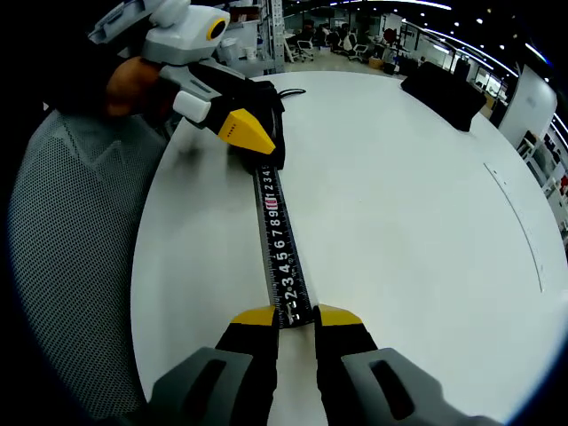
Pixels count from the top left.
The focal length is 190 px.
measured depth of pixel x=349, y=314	89 mm.
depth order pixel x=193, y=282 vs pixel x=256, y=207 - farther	Pixel x=256, y=207.
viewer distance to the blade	142 mm.
